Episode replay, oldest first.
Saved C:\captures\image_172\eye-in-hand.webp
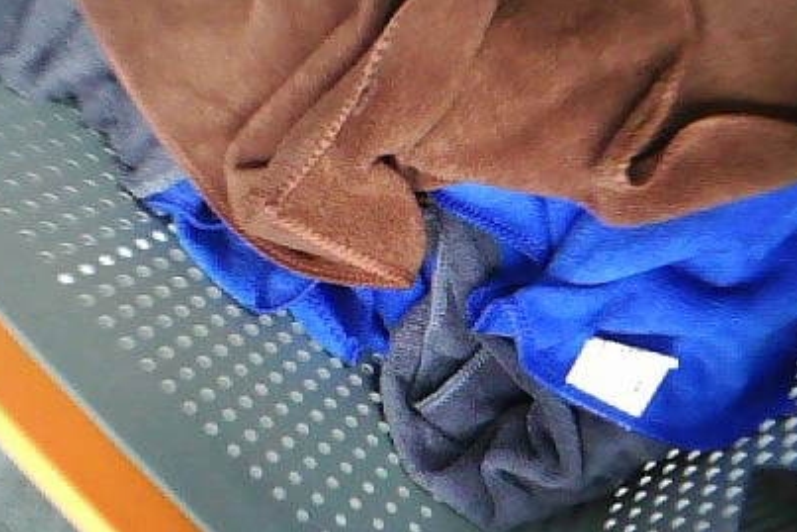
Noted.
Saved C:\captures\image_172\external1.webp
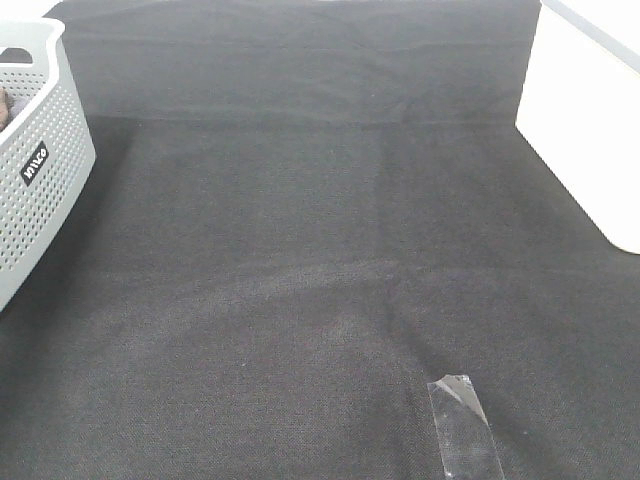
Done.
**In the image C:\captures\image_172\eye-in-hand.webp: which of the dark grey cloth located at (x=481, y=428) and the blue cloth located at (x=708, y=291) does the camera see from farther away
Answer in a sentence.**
Out of the dark grey cloth located at (x=481, y=428) and the blue cloth located at (x=708, y=291), the one further from the camera is the dark grey cloth.

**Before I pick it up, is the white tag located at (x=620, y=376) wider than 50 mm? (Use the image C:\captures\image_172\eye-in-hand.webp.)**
No.

